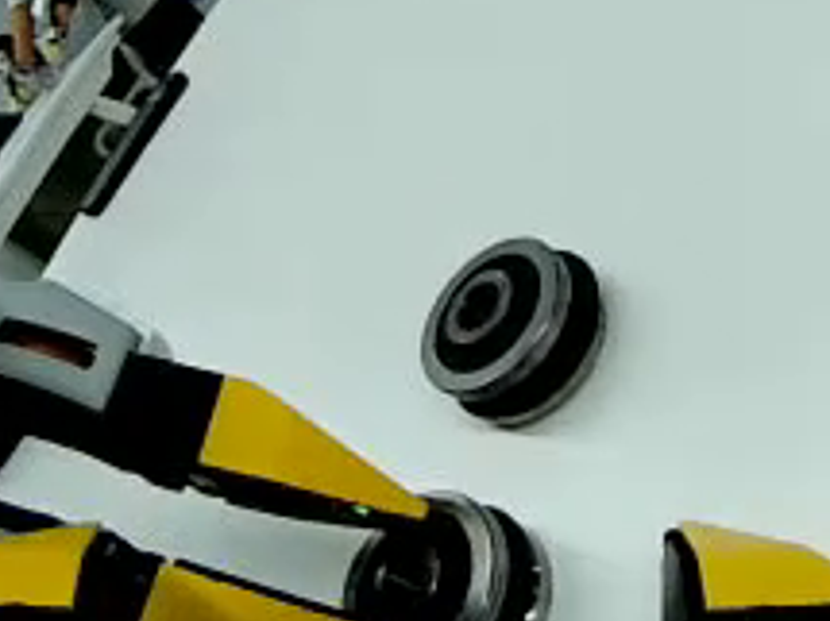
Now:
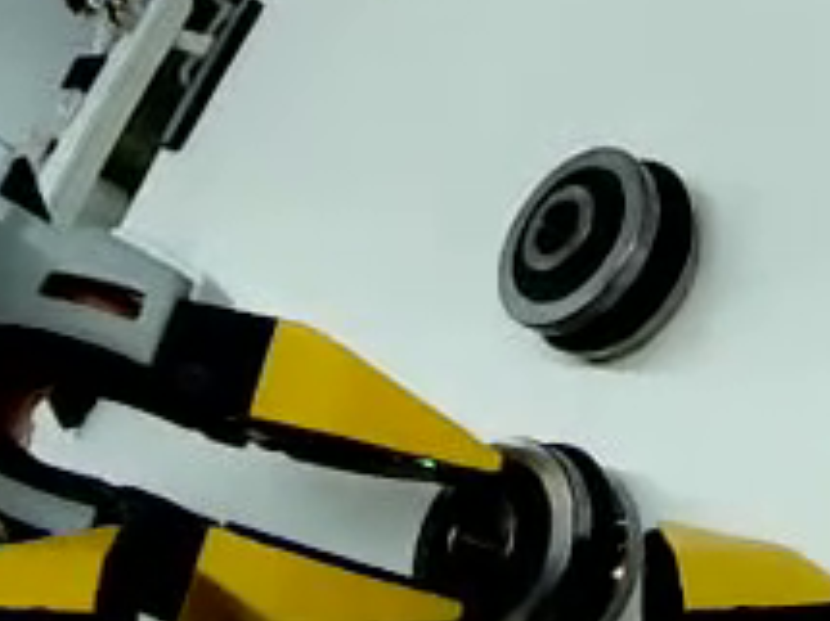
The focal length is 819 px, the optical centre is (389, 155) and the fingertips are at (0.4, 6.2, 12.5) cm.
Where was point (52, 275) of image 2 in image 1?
[5, 322]
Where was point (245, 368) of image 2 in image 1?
[194, 417]
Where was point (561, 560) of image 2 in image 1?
[480, 600]
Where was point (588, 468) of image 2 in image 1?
[505, 520]
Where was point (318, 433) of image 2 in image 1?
[260, 480]
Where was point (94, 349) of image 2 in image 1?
[46, 394]
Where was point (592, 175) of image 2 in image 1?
[511, 261]
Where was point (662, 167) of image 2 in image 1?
[574, 257]
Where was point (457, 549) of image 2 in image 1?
[385, 588]
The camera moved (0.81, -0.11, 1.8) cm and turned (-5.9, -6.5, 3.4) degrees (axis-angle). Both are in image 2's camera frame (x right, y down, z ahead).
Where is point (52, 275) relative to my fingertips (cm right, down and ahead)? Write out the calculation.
Match in image 1: (5, 322)
Lens distortion: too large to triangulate
Estimated depth ≈ 16.2 cm
Right of the camera ≈ -7.1 cm
Down from the camera ≈ 2.5 cm
From the fingertips = (right, down, depth) - fingertips = (-7.1, 2.5, 16.2) - (0.4, 6.2, 12.5) = (-7.5, -3.7, 3.7) cm
Between the fingers? no
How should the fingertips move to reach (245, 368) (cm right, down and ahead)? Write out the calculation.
Match in image 1: (194, 417)
Lens distortion: too large to triangulate
Estimated depth ≈ 14.5 cm
Right of the camera = (x - centre x) × depth / focal length = (245 - 389) × 14.5 / 819 = -2.5 cm
Down from the camera = (y - centre y) × depth / focal length = (368 - 155) × 14.5 / 819 = 3.8 cm
From the fingertips = (right, down, depth) - fingertips = (-2.5, 3.8, 14.5) - (0.4, 6.2, 12.5) = (-2.9, -2.4, 2.0) cm
Between the fingers? no
